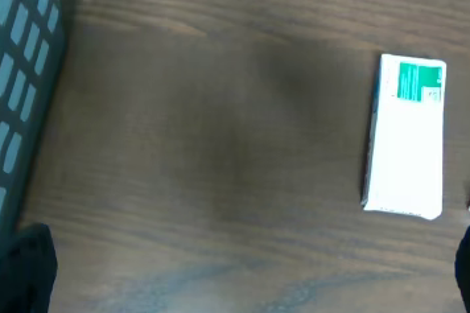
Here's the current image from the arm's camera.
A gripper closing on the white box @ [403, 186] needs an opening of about 2.0 inches.
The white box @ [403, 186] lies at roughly 11.9 inches from the camera.
